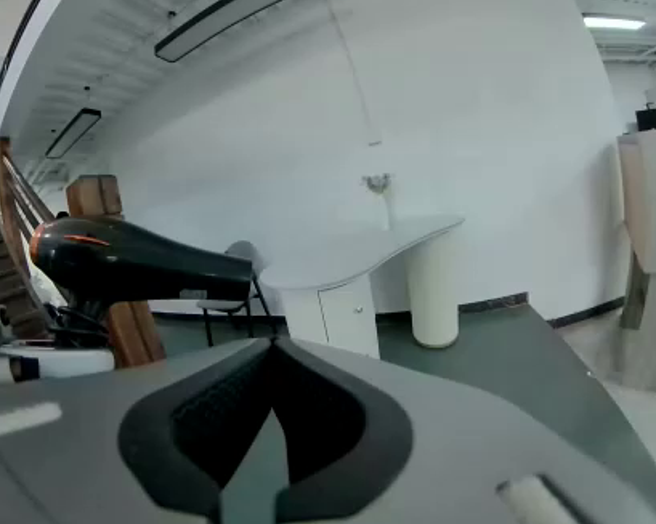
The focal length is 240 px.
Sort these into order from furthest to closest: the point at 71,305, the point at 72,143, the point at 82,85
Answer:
1. the point at 72,143
2. the point at 82,85
3. the point at 71,305

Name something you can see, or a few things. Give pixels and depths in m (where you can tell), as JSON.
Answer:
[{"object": "table", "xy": [380, 245]}, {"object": "hair dryer", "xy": [140, 263], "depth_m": 0.178}]

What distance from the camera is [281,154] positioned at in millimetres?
1642

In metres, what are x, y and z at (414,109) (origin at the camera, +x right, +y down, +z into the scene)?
(0.601, -0.957, 1.385)

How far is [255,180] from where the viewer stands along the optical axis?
1.743 metres

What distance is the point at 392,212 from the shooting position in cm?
161.8

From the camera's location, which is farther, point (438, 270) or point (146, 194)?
point (146, 194)

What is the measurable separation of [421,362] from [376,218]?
0.933m

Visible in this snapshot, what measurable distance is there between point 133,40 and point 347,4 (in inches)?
65.94

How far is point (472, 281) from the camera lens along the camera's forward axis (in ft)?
5.366

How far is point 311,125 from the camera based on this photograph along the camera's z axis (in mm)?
1539

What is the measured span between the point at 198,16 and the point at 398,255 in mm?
1981

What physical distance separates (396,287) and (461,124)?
45.85 inches

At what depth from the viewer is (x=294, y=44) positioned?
1356 mm

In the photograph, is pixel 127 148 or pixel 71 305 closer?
pixel 71 305

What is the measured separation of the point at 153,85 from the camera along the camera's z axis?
5.406 ft

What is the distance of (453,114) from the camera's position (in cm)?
134.7

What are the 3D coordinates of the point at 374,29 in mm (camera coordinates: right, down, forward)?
(406, -1561, 1240)
